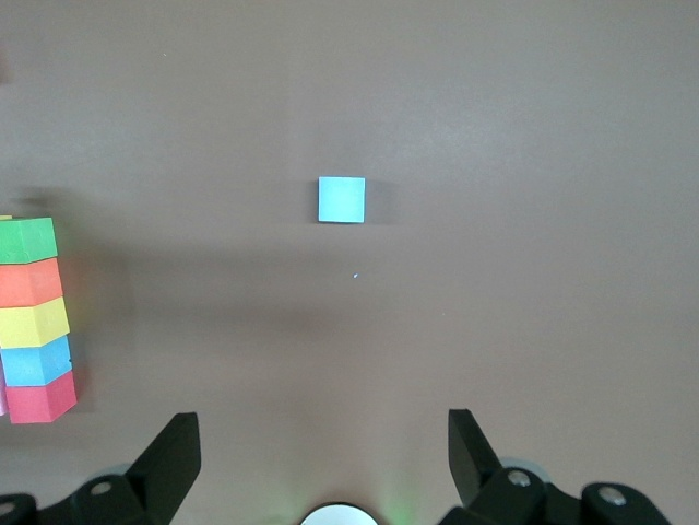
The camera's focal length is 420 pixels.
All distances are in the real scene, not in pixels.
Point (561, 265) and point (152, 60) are 65.8 cm apart.
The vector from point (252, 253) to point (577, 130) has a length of 49.6 cm.
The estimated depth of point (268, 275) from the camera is 63.9 cm.
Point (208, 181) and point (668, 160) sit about 65.8 cm from each other.
